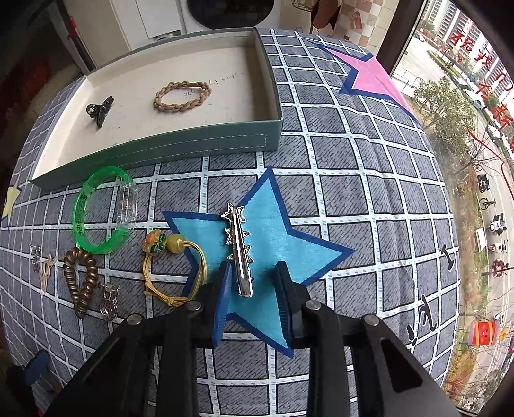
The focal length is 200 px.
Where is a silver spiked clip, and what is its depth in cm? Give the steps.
Pixel: (233, 215)
Edges: (232, 204), (245, 297)
Span in the image = √((245 - 232)² + (297 - 204)²) = 94 px
True span ≈ 6.4 cm
Distance from the camera = focal length · true span / span in the image = 200 · 6.4 / 94 = 13.6 cm
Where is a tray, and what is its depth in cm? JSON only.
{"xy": [131, 135], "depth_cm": 15.9}
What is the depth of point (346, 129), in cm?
16.0
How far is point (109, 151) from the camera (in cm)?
12.0
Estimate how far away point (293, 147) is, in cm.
15.3
